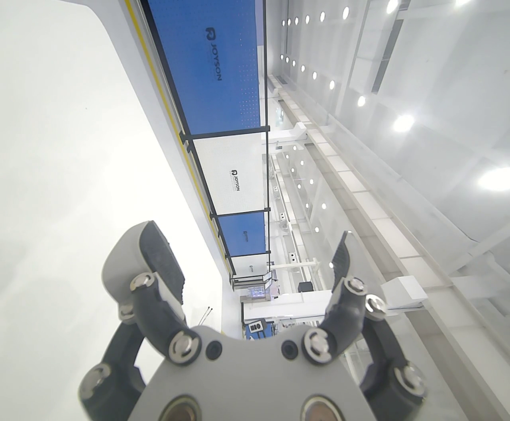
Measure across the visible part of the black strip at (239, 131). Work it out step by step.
Real size ≈ 100.4 cm
Opposite edges: (185, 137), (270, 128)
Apparent size = √((270 - 185)² + (137 - 128)²) = 85 px
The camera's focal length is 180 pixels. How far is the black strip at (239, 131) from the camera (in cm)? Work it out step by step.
Distance from the camera = focal length × real size / apparent size = 180 × 100.4 / 85 = 212.6 cm
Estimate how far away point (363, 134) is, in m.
3.961
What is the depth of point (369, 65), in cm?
357.7
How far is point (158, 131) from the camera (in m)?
1.749
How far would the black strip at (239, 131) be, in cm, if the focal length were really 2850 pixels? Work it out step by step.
Distance from the camera = focal length × real size / apparent size = 2850 × 100.4 / 85 = 3366.4 cm
